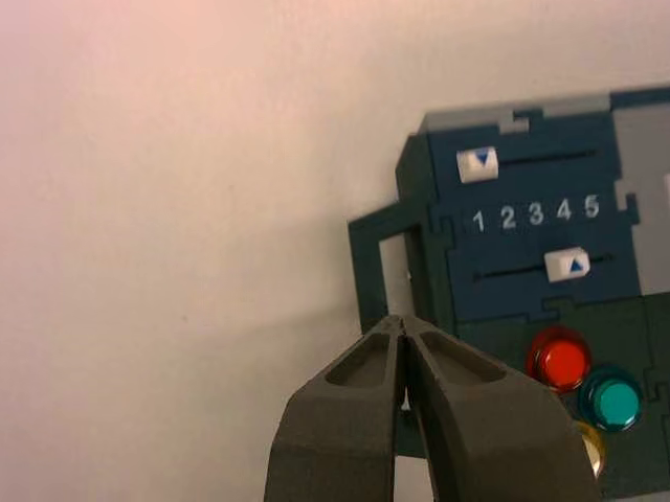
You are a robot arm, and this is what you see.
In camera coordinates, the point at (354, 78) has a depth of 30.4 centimetres.
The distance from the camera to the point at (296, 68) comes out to 30.6 centimetres.
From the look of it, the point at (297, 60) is 30.7 centimetres from the camera.
